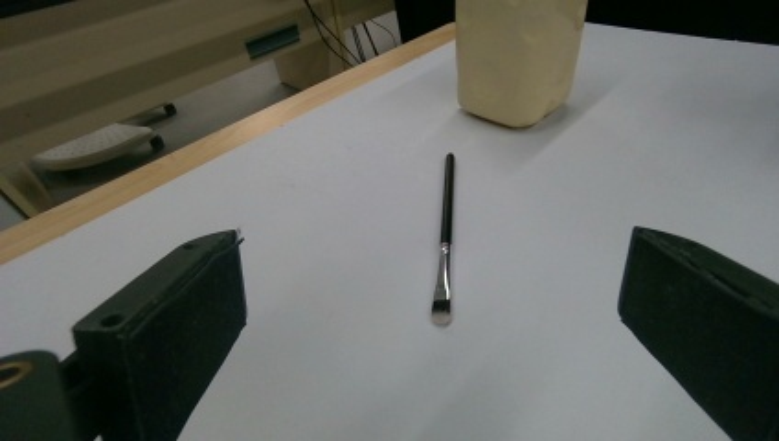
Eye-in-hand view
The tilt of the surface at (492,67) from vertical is 1 degree.
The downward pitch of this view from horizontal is 42 degrees.
